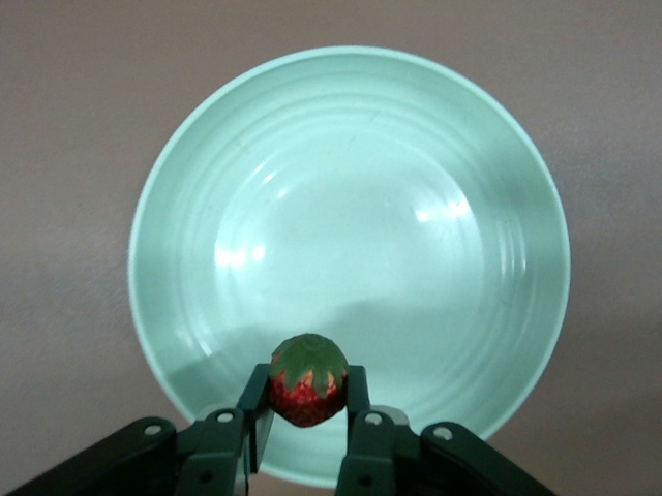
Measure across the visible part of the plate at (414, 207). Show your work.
Physical size ≈ 19.5 cm
Edges: (132, 226), (569, 250)
Size in the image = √((569 − 132)² + (250 − 226)²) = 438 px
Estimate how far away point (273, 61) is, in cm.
17.2
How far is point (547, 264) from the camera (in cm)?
18.7
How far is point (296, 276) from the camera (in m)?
0.201
